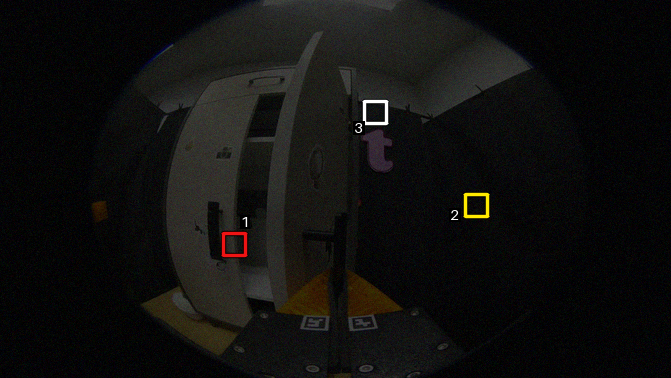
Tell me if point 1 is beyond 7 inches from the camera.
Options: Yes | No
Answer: Yes
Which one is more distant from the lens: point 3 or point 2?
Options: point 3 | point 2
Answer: point 3
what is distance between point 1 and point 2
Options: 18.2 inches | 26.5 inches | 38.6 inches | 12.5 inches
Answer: 38.6 inches
